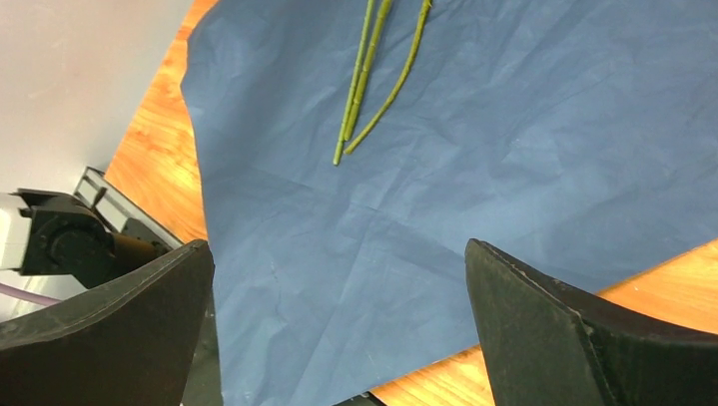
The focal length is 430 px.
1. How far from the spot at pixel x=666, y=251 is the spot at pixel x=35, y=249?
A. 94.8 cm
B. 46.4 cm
B
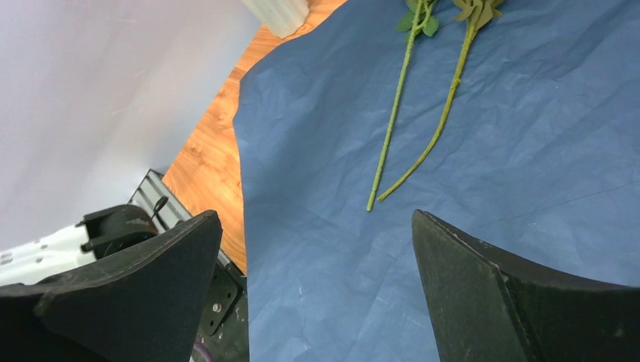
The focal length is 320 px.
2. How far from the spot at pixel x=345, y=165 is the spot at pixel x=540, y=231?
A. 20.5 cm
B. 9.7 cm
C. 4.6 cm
A
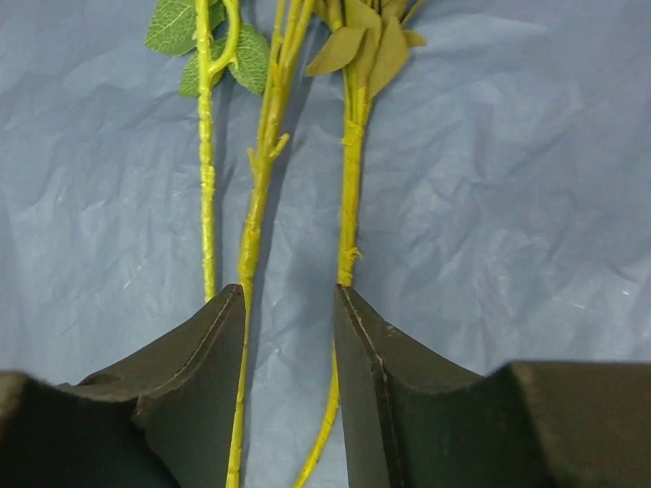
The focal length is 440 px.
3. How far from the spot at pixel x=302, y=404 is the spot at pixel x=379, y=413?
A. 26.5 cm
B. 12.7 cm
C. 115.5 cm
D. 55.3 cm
B
